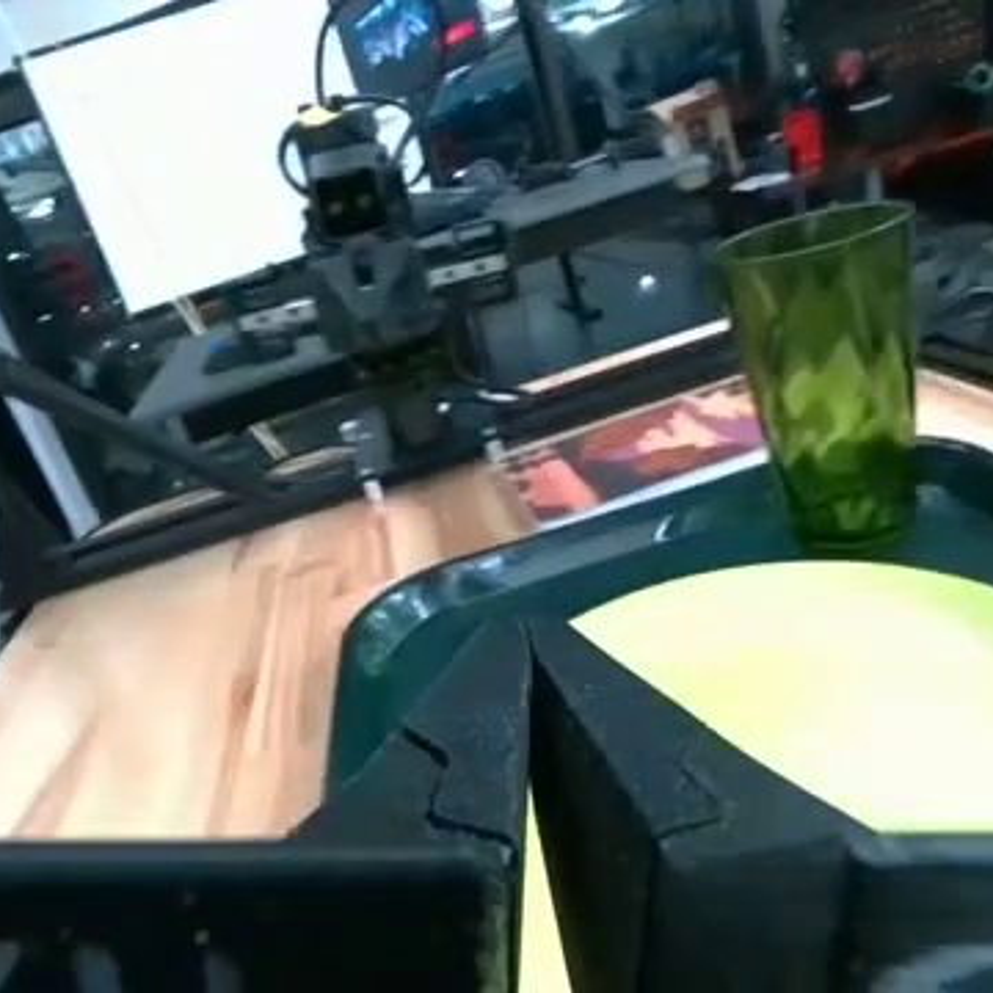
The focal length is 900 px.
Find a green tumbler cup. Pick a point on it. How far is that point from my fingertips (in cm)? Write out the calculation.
Where the fingertips would meet: pixel (533, 652), depth ≈ 10.9 cm
Green tumbler cup: pixel (820, 293), depth ≈ 39.3 cm
Ahead = object depth − fingertip depth = 39.3 − 10.9 = 28.4 cm
Right of the fingertips ≈ 15.4 cm
Down from the fingertips ≈ -10.9 cm
Distance = √(ahead² + right² + down²) = √(28.4² + 15.4² + (-10.9)²) = 34.1 cm
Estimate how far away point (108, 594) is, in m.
0.719
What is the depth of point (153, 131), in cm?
260.8
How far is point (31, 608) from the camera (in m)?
0.738
